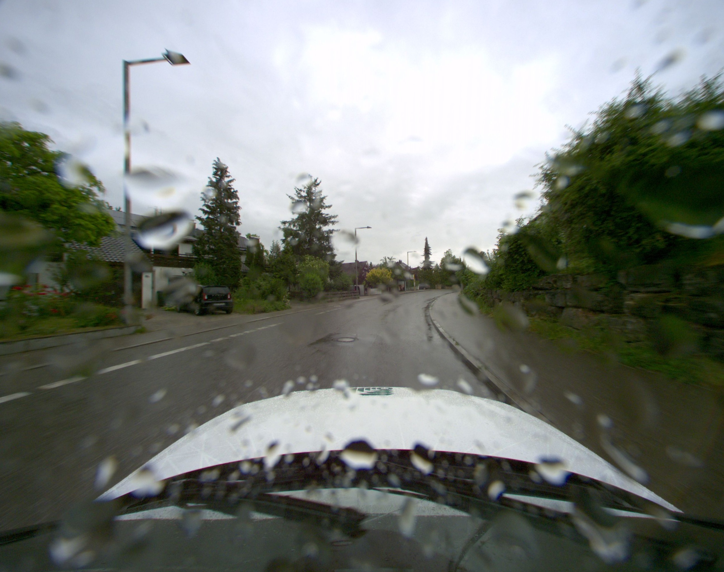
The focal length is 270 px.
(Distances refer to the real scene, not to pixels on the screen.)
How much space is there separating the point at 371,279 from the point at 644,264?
40.8m

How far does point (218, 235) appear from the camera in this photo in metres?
20.4

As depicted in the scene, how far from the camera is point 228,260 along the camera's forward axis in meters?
19.9

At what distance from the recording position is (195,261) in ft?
64.9

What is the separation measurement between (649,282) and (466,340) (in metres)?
3.50

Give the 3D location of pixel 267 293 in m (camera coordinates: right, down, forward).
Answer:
(-6.25, 0.60, 16.97)

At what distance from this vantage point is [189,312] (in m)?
13.7

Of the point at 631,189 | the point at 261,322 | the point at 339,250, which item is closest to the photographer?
the point at 631,189

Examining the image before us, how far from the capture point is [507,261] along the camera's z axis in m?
10.2

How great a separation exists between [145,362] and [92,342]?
3.10 meters

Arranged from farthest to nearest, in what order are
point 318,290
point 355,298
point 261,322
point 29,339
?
point 355,298, point 318,290, point 261,322, point 29,339

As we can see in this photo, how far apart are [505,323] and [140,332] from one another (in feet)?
36.5

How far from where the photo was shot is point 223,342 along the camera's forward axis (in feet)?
23.5

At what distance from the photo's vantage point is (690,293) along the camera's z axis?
413cm

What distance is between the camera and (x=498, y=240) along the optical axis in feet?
35.6

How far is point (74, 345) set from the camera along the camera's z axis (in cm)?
645

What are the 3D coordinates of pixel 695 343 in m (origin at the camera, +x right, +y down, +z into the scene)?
(4.79, 0.86, 3.95)

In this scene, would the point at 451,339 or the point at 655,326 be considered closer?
the point at 655,326

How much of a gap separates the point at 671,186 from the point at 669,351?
8.51 ft

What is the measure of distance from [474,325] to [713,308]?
5.67 metres

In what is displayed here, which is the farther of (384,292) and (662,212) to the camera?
(384,292)

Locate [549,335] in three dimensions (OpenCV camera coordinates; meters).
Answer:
(4.38, 1.21, 6.52)

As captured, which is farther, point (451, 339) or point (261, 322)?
point (261, 322)
